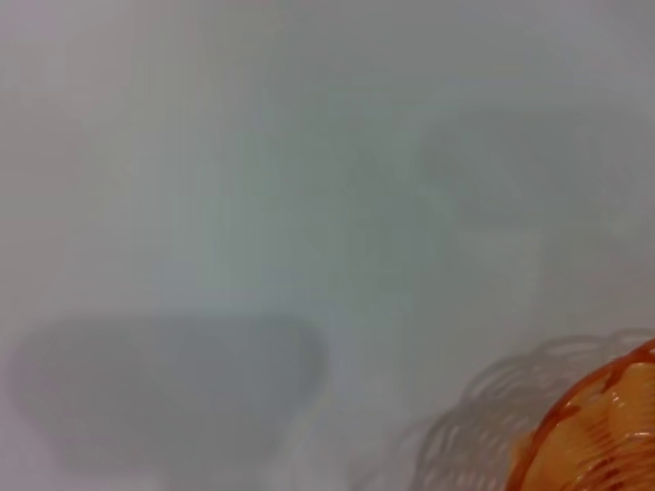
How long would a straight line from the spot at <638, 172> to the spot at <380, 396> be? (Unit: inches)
about 6.2 inches
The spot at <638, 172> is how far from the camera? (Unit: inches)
about 11.0 inches
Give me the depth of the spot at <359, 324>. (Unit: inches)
about 9.2 inches
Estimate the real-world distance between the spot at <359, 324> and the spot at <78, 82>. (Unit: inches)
about 6.0 inches
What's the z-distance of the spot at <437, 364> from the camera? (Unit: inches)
about 9.1 inches
